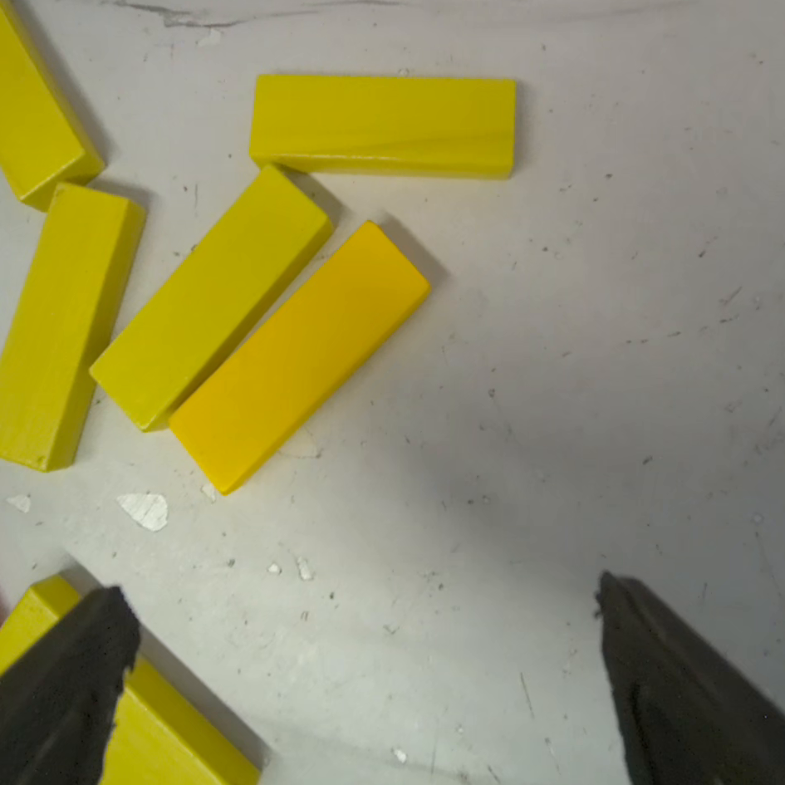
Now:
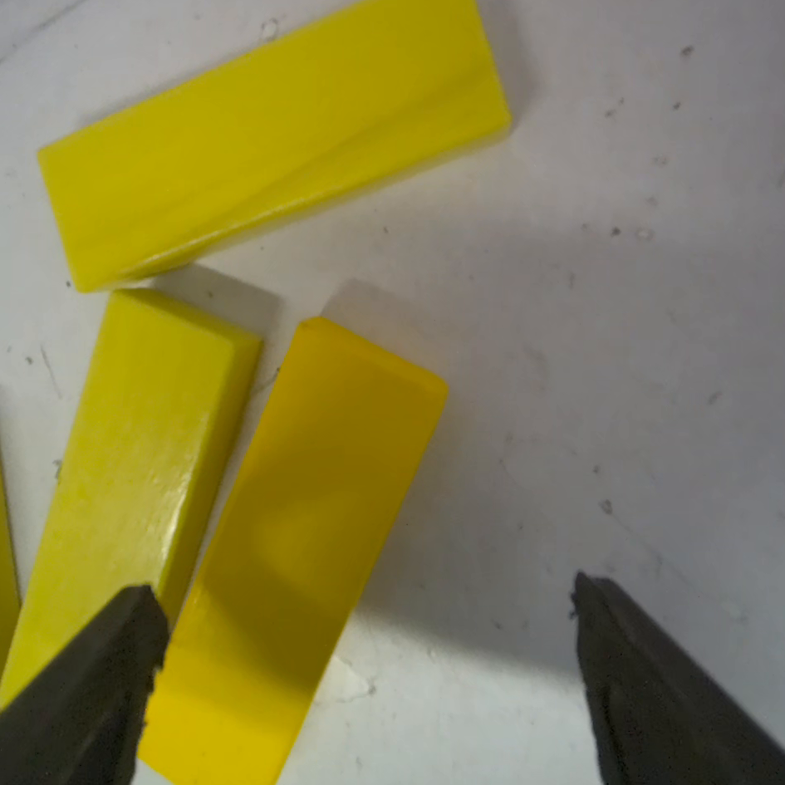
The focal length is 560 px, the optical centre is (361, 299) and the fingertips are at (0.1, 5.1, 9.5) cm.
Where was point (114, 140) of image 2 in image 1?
[303, 87]
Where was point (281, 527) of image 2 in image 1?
[297, 340]
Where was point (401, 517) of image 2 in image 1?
[372, 357]
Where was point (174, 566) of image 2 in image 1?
[227, 340]
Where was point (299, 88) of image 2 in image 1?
[412, 104]
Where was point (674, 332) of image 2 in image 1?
[557, 312]
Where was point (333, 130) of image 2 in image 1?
[421, 132]
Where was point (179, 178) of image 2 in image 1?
[331, 121]
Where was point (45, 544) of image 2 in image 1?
[151, 303]
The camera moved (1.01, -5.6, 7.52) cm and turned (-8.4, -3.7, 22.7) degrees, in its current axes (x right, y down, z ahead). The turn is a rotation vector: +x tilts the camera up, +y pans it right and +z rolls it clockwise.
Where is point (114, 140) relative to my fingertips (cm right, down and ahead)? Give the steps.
Same point in image 1: (303, 87)
Lens distortion: small, but non-square pixels can throw off triangulation
Depth ≈ 11.2 cm
Right of the camera ≈ -5.0 cm
Down from the camera ≈ -3.0 cm
Offset = (right, down, depth) - fingertips = (-5.0, -3.0, 11.2) - (0.1, 5.1, 9.5) = (-5.1, -8.1, 1.7) cm
Between the fingers? no
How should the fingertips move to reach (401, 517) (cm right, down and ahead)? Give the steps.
Same point in image 1: (372, 357)
Lens distortion: small
With the camera's turn undone = (372, 357) rotated by (8.4, 3.7, -22.7) degrees = (413, 261)
Disparity in y = 261 - 517 = -256 px
Pixels from centre = 261 - 299 = -38 px
Depth = (focal length × move down - pixels from centre × move ahead) / disparity = (560 × (-5.6) - (-38) × 7.52) / (-256) = (-3136 - (-285.76)) / (-256) = -2850.24 / (-256) = 11.1 cm
Right of the camera ≈ 0.8 cm
Down from the camera ≈ 4.0 cm
Offset = (right, down, depth) - fingertips = (0.8, 4.0, 11.1) - (0.1, 5.1, 9.5) = (0.7, -1.1, 1.6) cm
Between the fingers? no
